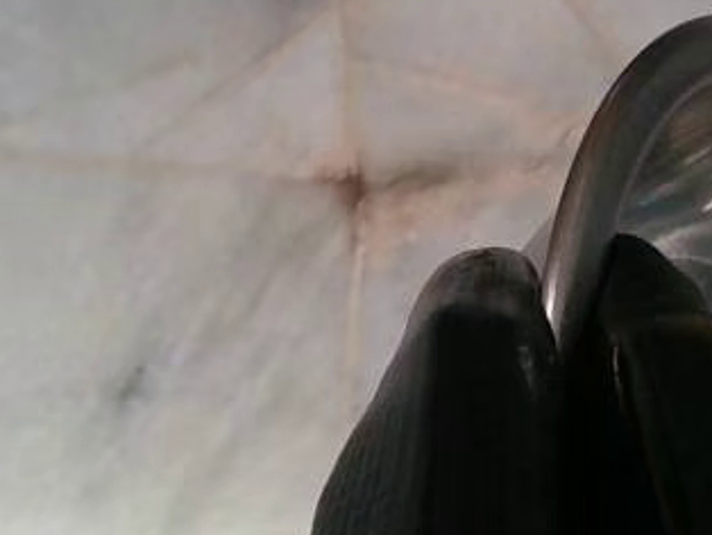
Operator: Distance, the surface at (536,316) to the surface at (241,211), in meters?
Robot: 0.648 m
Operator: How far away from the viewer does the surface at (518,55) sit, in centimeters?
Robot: 69.9 cm
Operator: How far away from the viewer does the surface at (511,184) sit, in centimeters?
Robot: 68.9 cm
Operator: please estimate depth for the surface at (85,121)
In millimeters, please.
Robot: 741 mm
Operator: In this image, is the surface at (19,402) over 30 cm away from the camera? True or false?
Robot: true
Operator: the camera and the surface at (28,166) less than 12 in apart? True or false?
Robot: false
